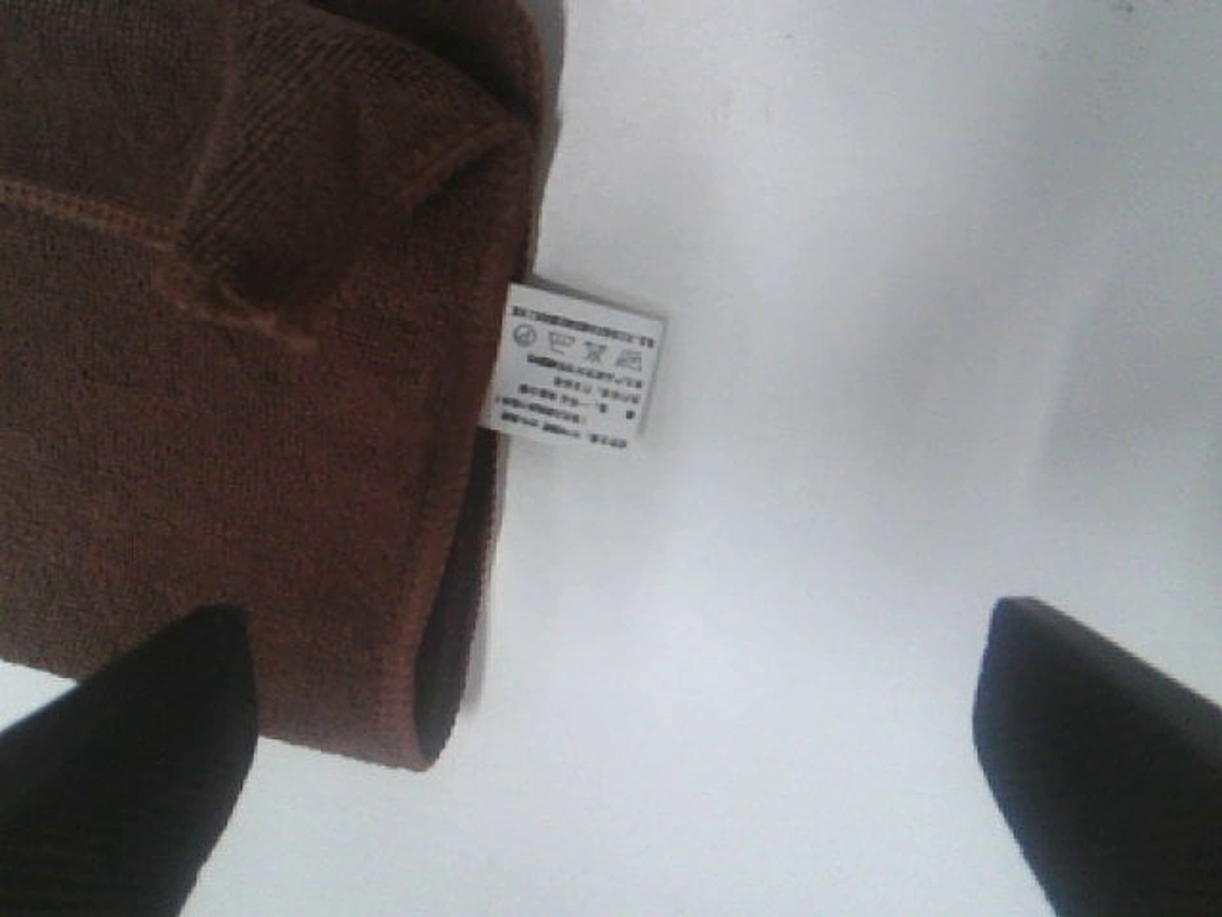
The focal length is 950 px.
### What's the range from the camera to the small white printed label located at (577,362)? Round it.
16 centimetres.

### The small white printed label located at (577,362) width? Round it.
3 centimetres.

